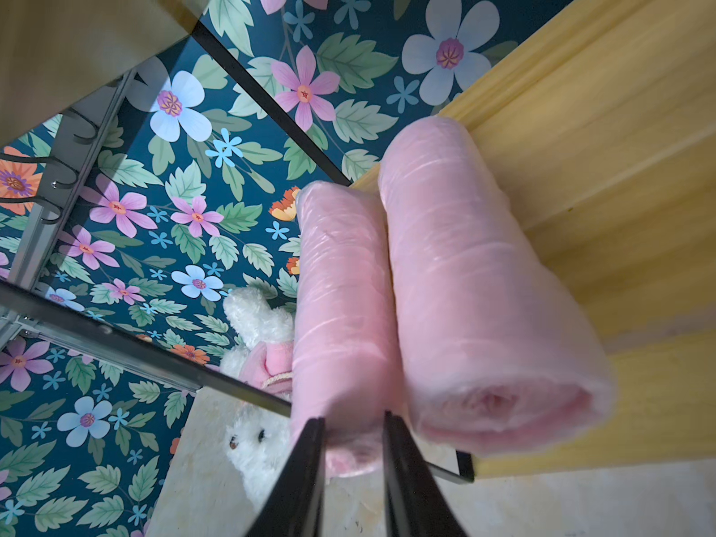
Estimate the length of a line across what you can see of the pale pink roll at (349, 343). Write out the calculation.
Real size: about 12.7 cm
Endpoints: (346, 475), (353, 190)
Apparent size = sqrt((353 - 346)^2 + (475 - 190)^2) = 285 px
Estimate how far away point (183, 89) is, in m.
0.322
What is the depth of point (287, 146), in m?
0.363
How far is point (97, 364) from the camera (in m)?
0.681
